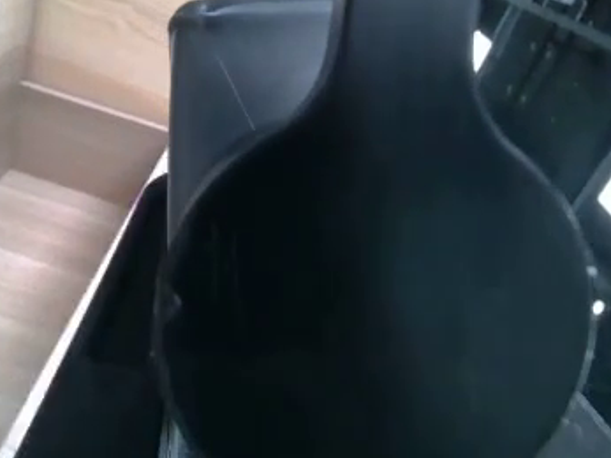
- Could you estimate how far the surface at (x=7, y=358) is from the camera? Give it in m. Round it. Digits only.
= 0.55
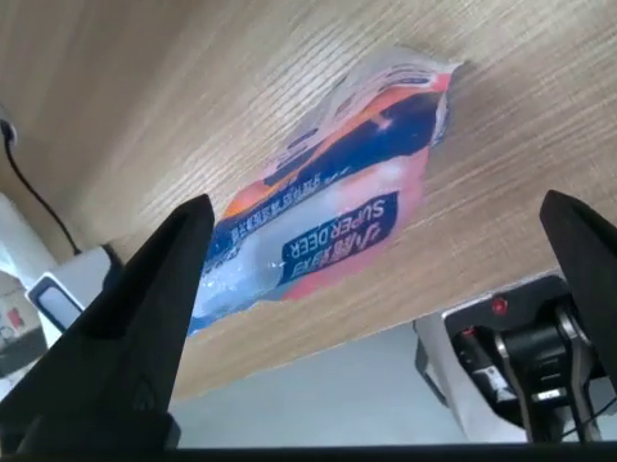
- Could you estimate how far the surface at (x=1, y=282) is from the camera? Give it in m. Round it. Digits only.
= 0.62
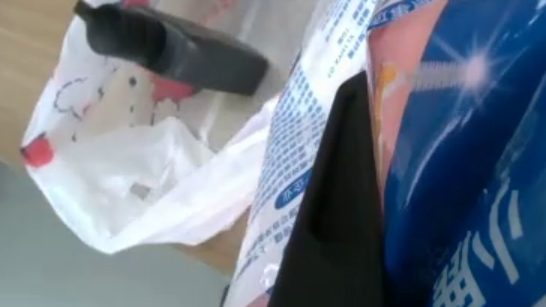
- Could you estimate how far the surface at (x=80, y=286) is from the camera? Give it in m. Round it. Digits only.
= 1.50
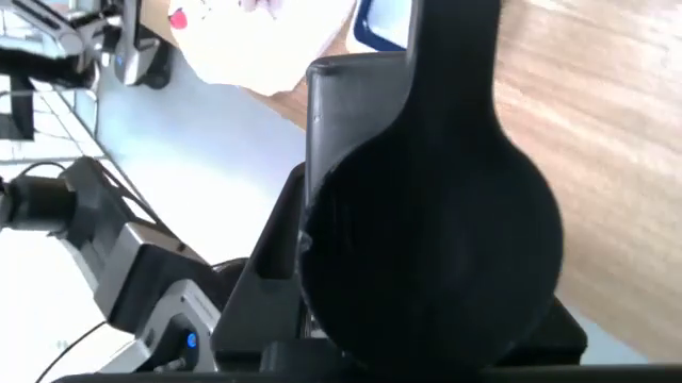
- Could you estimate how far the surface at (x=255, y=131) is from the camera? Give it in m. Round it. Digits only.
= 1.53
